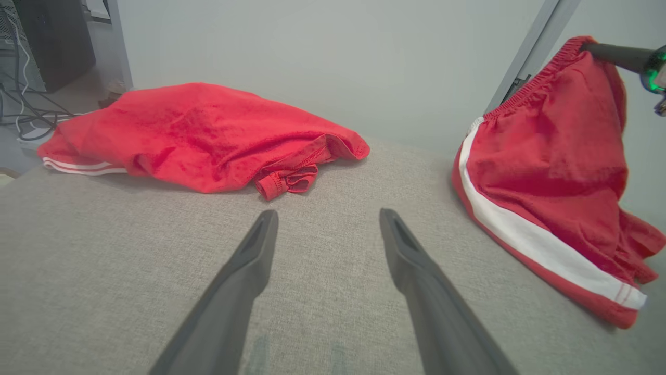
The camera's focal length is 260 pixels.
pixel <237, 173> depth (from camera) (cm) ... 24
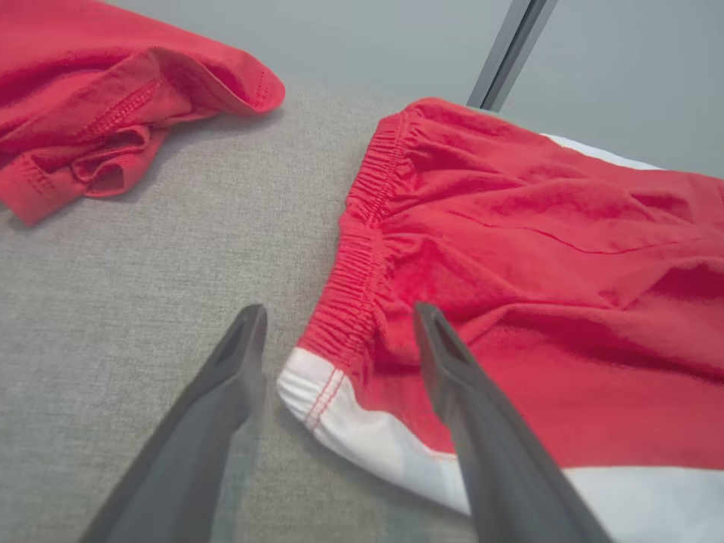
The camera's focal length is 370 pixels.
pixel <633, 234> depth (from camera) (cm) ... 20
